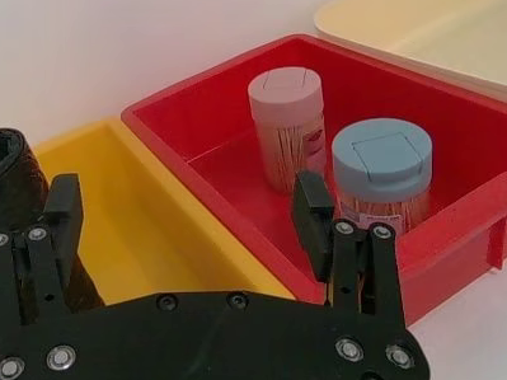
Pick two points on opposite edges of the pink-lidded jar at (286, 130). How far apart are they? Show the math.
Physical size ≈ 4.8 cm
Edge pixels: (257, 135), (323, 125)
Apparent size = √((323 − 257)² + (135 − 125)²) = 67 px
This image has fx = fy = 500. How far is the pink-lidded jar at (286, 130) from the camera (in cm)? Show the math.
Depth = focal length × physical size ÷ apparent size = 500 × 4.8 ÷ 67 = 35.8 cm
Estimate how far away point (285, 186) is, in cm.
39.3
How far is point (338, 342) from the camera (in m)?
0.11
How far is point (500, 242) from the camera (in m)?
0.28
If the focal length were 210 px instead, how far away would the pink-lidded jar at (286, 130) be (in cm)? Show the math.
Depth = focal length × physical size ÷ apparent size = 210 × 4.8 ÷ 67 = 15.0 cm
